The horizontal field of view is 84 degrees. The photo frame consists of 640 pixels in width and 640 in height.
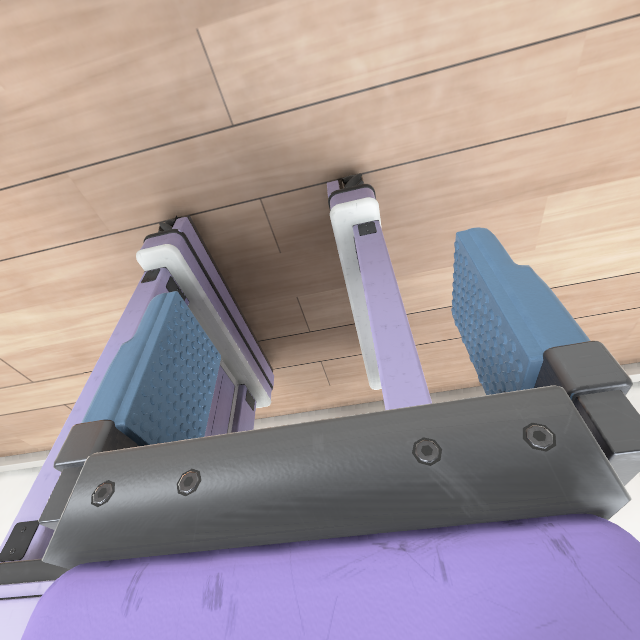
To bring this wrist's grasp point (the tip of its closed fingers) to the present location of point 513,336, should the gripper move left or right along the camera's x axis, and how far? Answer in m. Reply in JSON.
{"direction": "right", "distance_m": 0.044}

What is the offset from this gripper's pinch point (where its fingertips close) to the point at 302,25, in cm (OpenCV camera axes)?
(-3.5, -57.1, 56.3)

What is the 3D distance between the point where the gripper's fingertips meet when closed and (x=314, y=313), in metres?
1.119

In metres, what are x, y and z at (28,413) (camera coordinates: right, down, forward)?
(-1.362, 0.437, 1.655)

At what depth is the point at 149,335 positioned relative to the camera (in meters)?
0.110

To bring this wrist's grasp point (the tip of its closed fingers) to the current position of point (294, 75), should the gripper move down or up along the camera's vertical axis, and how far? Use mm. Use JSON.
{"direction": "up", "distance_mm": 512}

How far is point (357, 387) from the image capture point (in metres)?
1.584

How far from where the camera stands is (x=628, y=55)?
0.744 m

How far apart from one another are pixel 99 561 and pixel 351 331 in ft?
4.164

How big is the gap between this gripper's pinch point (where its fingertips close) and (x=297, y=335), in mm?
1202

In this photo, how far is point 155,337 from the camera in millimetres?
109

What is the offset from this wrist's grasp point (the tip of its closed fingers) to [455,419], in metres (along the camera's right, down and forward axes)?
(0.023, 0.024, -0.069)

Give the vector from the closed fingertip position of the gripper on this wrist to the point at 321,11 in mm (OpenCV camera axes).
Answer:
(2, -586, 549)

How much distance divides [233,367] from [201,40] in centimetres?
82.7

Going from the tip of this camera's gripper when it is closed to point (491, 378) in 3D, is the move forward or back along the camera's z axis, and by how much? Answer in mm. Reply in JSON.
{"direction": "back", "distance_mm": 28}

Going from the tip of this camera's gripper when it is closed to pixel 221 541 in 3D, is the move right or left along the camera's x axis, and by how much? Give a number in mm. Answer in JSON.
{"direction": "left", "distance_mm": 16}

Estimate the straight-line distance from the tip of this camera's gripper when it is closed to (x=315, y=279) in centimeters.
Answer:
101.9

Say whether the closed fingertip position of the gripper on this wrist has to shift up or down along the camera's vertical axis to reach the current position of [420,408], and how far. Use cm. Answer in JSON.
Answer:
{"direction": "down", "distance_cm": 2.3}

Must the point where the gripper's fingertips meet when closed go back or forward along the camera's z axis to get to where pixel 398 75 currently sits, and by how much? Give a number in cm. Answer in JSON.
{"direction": "forward", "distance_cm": 62.6}

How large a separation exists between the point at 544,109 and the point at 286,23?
0.600 m
